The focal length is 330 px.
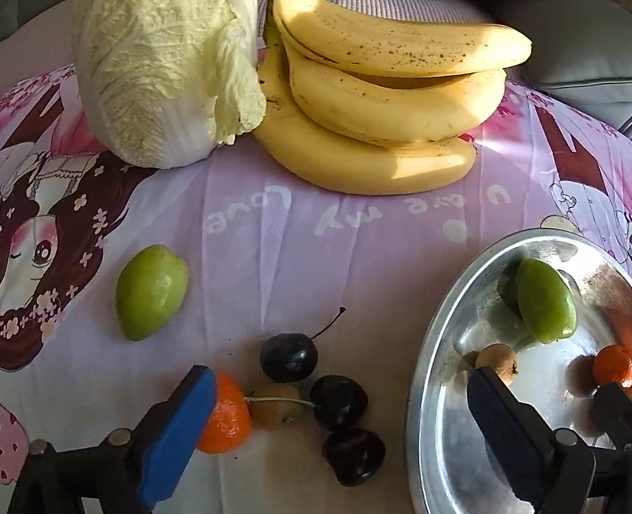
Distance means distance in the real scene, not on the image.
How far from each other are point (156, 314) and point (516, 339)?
0.212 m

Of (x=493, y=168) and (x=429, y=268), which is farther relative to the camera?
(x=493, y=168)

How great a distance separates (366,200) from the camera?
0.211m

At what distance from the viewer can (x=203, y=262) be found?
183 mm

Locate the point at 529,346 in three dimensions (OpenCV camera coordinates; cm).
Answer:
(13.7, 5.6, 17.0)

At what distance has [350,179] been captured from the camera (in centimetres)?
19.8

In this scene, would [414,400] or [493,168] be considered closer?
[414,400]

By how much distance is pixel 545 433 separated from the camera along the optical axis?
0.060m

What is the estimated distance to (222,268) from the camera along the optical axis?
18.2 centimetres

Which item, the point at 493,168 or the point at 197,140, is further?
the point at 493,168

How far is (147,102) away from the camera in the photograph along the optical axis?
0.439 ft

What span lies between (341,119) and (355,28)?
0.180ft

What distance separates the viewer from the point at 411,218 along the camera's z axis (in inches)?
8.04

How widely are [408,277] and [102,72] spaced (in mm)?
202

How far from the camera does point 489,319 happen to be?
17.6 cm

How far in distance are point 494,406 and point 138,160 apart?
0.233 metres

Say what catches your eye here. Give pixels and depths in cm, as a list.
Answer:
- tangerine (228, 416): 12.7 cm
- bowl (430, 340): 13.9 cm
- napa cabbage (162, 47): 10.9 cm
- brown fruit (278, 405): 13.8 cm

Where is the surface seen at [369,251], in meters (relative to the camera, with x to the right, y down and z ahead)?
(0.032, -0.004, 0.192)
